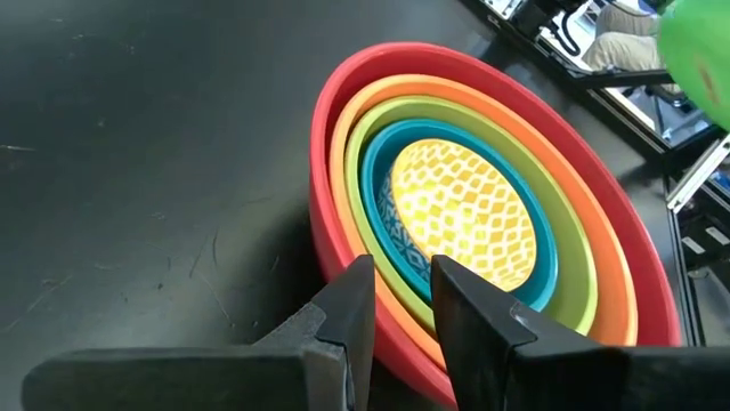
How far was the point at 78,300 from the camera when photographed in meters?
0.195

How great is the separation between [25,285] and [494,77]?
1.060ft

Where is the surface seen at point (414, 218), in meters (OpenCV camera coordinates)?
(0.031, 0.006, 0.250)

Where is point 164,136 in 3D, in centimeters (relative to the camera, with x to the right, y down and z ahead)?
(-14.7, -5.3, 26.5)

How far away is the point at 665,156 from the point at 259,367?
0.860 m

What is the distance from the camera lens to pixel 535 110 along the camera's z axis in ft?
0.969

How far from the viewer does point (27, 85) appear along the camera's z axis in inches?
9.48

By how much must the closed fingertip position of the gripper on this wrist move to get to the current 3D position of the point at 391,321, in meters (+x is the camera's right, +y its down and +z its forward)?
(-0.001, 0.026, 0.039)

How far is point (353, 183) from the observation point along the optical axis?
198 mm

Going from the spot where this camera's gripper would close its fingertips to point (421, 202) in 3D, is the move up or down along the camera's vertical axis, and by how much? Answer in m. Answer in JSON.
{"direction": "up", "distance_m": 0.024}

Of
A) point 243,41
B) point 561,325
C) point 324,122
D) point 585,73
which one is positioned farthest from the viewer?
point 585,73

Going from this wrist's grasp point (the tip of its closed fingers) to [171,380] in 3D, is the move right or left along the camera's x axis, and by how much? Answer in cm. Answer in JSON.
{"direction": "left", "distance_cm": 3.0}

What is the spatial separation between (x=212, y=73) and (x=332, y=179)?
203mm

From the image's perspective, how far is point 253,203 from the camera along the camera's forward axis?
10.63 inches

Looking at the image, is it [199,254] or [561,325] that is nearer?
[561,325]

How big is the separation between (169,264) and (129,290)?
2.5 centimetres

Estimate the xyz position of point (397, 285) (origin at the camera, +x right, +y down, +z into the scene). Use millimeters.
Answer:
(14, 37, 180)

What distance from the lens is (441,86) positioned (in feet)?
0.877

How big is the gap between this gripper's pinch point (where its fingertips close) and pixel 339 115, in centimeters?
12.9

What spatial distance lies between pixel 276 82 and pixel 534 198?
0.246 m

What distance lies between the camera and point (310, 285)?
25.7 cm

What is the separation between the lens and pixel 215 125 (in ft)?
0.950

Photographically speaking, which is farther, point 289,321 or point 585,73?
point 585,73

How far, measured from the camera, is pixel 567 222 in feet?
0.900

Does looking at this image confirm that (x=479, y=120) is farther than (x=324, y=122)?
Yes

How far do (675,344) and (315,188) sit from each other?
9.24 inches

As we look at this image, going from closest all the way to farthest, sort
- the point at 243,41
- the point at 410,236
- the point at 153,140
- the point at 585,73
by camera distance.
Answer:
the point at 410,236, the point at 153,140, the point at 243,41, the point at 585,73
